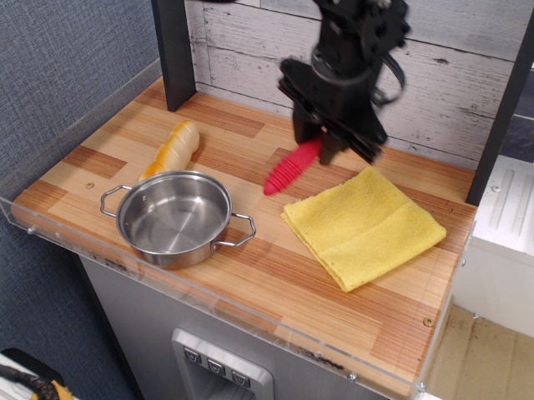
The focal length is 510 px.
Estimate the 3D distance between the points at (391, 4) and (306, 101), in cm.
12.4
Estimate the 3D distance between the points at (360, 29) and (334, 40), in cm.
1.9
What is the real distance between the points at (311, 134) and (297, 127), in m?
0.024
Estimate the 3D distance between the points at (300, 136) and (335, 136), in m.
0.046
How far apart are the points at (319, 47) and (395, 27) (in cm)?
5.0
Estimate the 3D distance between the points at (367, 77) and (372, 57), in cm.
4.4
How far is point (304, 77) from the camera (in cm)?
38.0
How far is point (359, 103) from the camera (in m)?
0.372
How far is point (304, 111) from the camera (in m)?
0.389
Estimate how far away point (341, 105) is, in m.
0.354
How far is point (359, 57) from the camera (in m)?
0.316
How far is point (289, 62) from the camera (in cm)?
38.7
